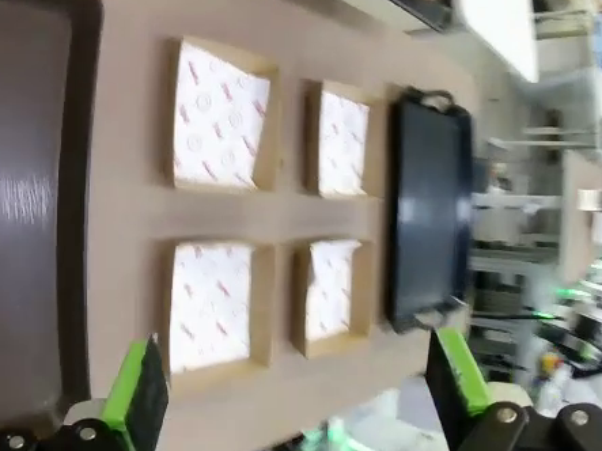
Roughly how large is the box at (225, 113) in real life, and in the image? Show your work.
Actual size ~ 15.5 cm
Edges: (224, 191), (226, 45)
Size in pixels = sqrt((226 - 224)**2 + (191 - 45)**2) = 146 px
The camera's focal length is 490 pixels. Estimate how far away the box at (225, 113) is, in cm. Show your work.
Depth = focal length * actual size / size in pixels = 490 * 15.5 / 146 = 52.0 cm
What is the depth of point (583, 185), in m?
2.154
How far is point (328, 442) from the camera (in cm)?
87.9
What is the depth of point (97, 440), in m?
0.086
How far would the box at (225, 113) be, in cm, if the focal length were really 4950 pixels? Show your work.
Depth = focal length * actual size / size in pixels = 4950 * 15.5 / 146 = 525.5 cm
